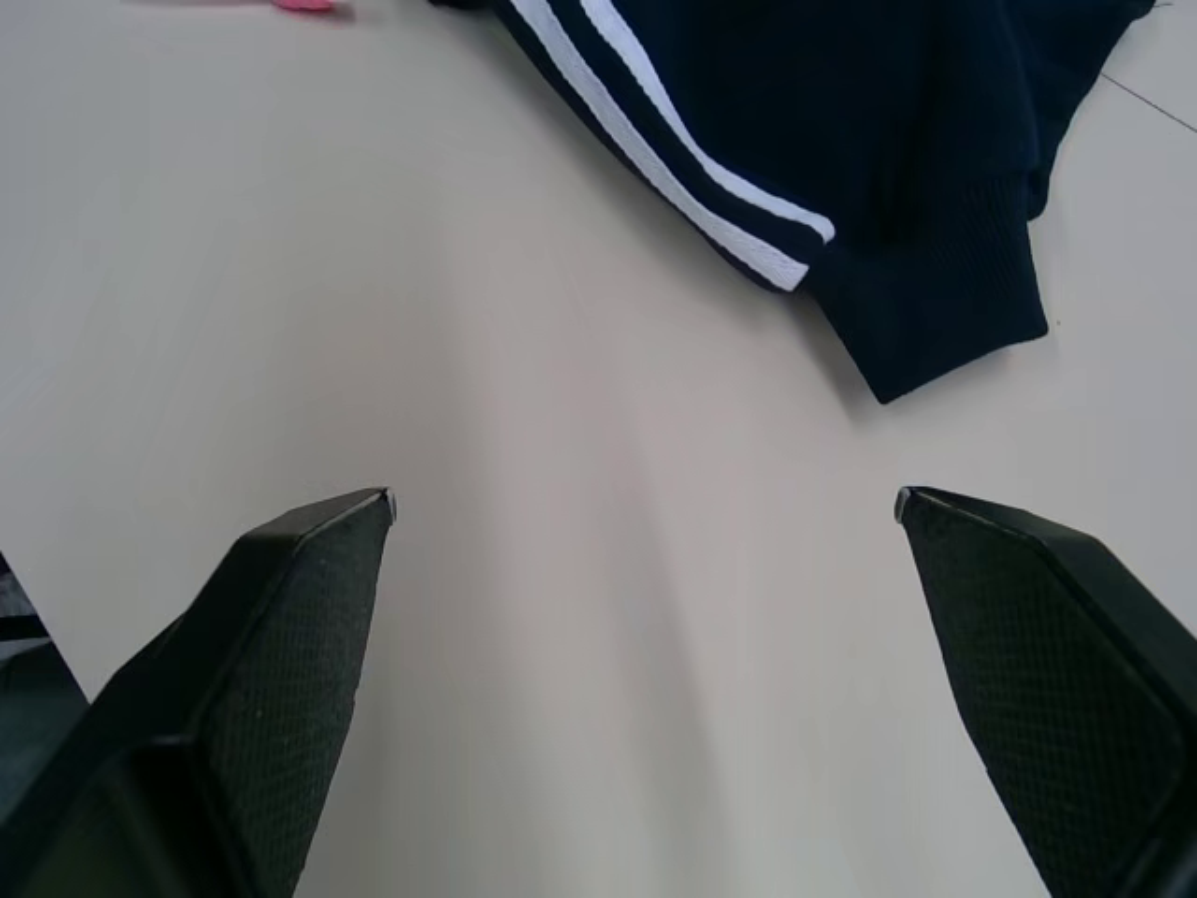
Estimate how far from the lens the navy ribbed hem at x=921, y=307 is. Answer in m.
Estimated at 0.21 metres.
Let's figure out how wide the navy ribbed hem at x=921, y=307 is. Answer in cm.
6 centimetres wide.
